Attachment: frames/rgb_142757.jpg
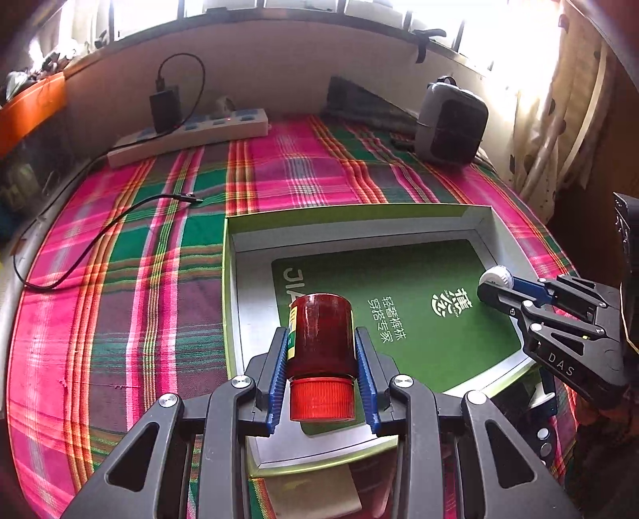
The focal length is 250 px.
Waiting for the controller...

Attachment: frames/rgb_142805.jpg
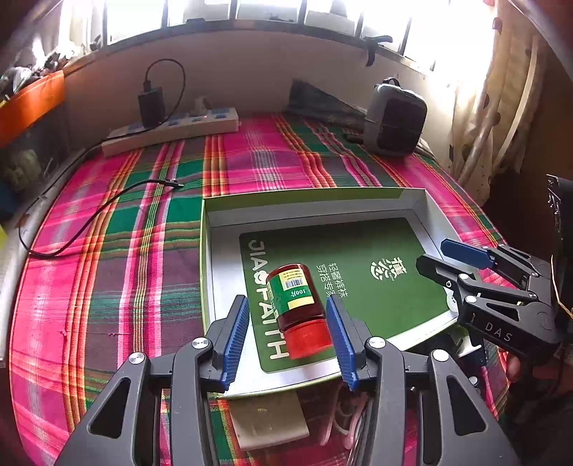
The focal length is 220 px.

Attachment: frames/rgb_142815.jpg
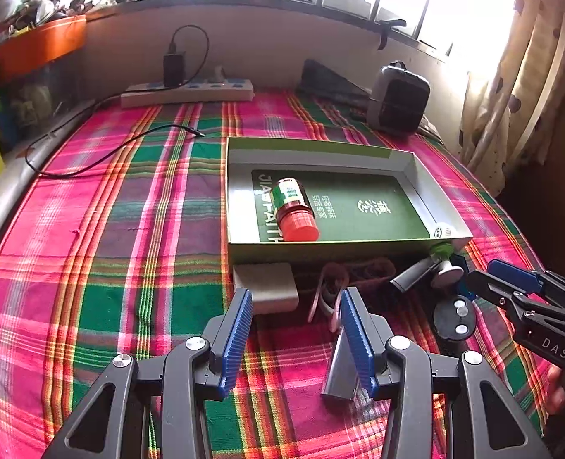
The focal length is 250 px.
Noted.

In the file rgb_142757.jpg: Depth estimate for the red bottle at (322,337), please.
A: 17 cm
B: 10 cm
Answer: B
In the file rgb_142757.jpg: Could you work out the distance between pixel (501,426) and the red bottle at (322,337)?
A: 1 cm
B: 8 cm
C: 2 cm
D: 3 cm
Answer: B
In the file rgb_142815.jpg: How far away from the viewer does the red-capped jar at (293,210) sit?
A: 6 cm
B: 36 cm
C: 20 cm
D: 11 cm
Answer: C
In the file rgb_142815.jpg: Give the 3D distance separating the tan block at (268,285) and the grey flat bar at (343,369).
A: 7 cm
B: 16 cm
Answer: A
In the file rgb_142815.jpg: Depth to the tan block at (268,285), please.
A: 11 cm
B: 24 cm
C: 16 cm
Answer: C
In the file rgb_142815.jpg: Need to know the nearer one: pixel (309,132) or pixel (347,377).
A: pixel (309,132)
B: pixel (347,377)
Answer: B
